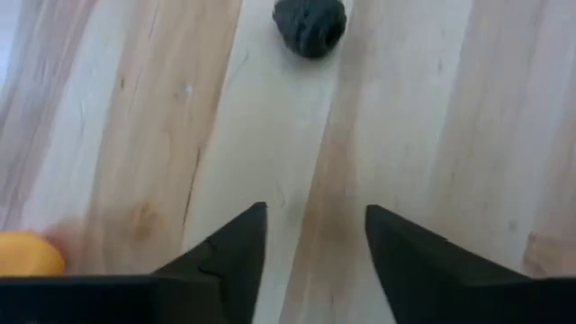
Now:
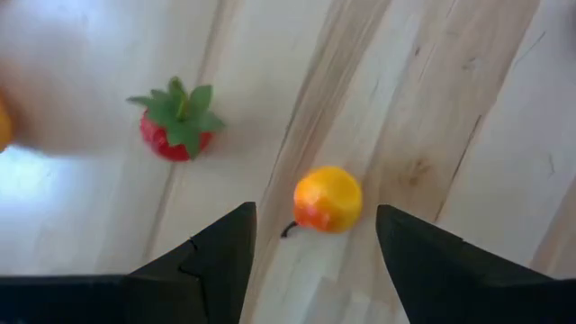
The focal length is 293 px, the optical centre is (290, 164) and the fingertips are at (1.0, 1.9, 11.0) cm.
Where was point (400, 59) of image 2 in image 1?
[106, 94]
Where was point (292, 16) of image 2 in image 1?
out of view
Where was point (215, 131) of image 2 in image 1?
out of view
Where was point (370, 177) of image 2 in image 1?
[91, 232]
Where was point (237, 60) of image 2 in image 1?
out of view
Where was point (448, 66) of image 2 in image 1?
[158, 95]
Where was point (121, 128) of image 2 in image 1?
out of view
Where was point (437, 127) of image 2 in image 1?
[157, 166]
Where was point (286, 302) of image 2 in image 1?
out of view
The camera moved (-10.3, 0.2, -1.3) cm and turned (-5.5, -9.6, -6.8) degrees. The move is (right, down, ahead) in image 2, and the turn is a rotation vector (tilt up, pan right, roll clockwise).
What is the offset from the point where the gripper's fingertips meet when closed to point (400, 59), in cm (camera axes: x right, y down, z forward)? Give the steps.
Match in image 1: (106, 94)
Lens distortion: small
Without the rotation = (106, 94) rotated by (5.5, 9.6, 6.8) degrees = (174, 53)
Parallax in x = 174 - 400 = -226 px
Pixels from centre = 174 - 290 = -116 px
Depth = (focal length × move right - pixels from centre × move ahead) / parallax = (293 × (-10.3) - (-116) × (-1.3)) / (-226) = (-3017.9 - 150.8) / (-226) = -3168.7 / (-226) = 14.0 cm
Right of the camera = (x - centre x) × depth / focal length = (400 - 290) × 14.0 / 293 = 5.3 cm
Down from the camera = (y - centre y) × depth / focal length = (59 - 164) × 14.0 / 293 = -5.0 cm
Offset = (right, down, depth) - fingertips = (5.3, -5.0, 14.0) - (1.0, 1.9, 11.0) = (4.3, -6.9, 3.0) cm
Would closing now pinch that exact spot? no
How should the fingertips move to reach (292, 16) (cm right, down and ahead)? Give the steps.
Match in image 1: out of view, so can't triangulate
Depth by eye ≈ 14.5 cm
Right of the camera = (x - centre x) × depth / focal length = (292 - 290) × 14.5 / 293 = 0.1 cm
Down from the camera = (y - centre y) × depth / focal length = (16 - 164) × 14.5 / 293 = -7.3 cm
Offset = (right, down, depth) - fingertips = (0.1, -7.3, 14.5) - (1.0, 1.9, 11.0) = (-0.9, -9.2, 3.5) cm
Would closing now pinch that exact spot? no
